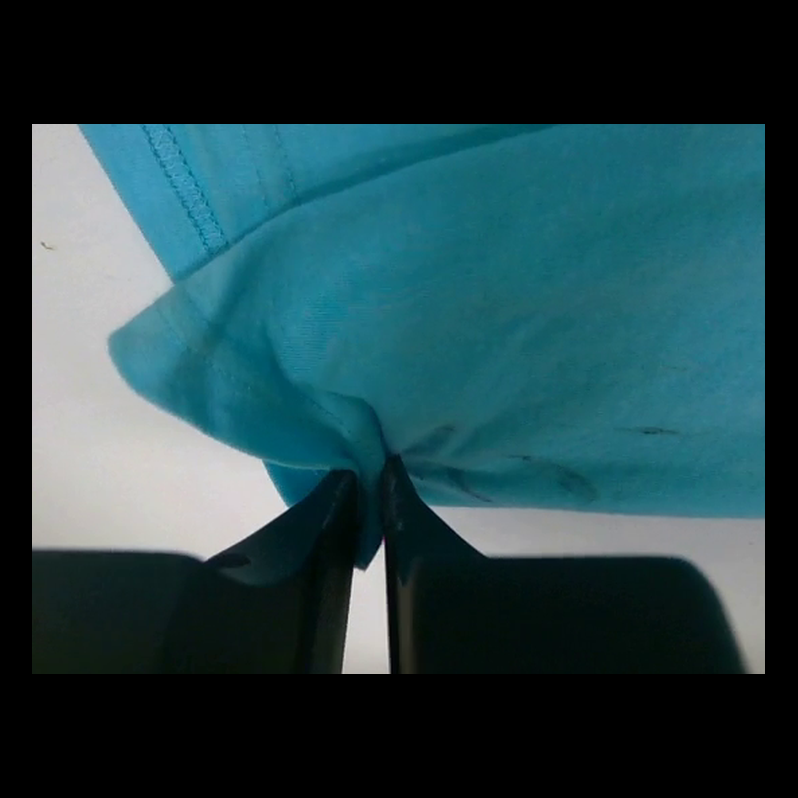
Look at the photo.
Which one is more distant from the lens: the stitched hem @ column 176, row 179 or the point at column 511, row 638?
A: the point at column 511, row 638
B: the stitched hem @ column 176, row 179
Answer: B
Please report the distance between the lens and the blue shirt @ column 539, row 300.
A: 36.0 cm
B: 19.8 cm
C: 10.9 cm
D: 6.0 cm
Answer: C
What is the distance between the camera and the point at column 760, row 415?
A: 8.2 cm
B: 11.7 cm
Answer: B
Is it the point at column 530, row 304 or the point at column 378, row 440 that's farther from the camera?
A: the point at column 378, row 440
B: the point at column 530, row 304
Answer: A
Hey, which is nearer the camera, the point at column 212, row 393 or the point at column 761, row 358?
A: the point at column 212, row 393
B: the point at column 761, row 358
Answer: B
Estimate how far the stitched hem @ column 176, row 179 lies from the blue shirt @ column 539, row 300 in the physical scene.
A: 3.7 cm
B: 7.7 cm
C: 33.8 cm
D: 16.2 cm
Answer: B
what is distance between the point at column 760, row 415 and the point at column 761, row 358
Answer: 1.6 cm
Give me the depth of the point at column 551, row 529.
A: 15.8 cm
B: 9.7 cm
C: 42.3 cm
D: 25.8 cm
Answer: A
